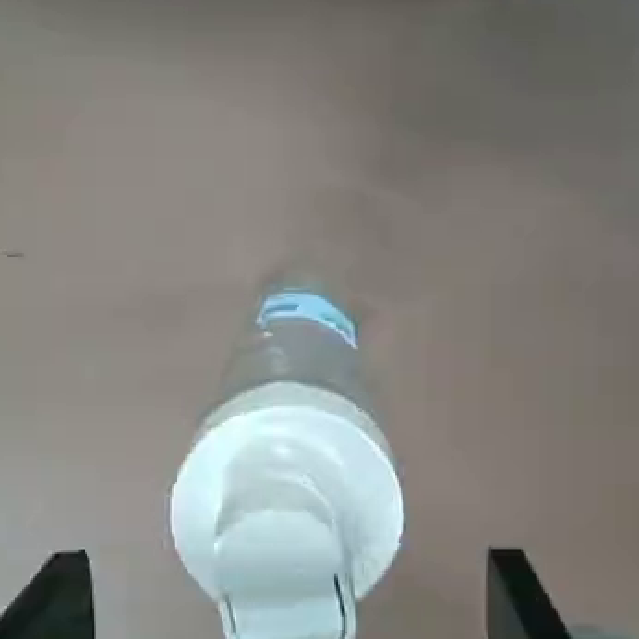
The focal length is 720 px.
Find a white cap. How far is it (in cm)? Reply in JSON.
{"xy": [285, 492], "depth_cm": 15.0}
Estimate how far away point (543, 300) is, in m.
0.399
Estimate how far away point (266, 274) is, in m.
0.391
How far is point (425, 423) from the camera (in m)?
0.411
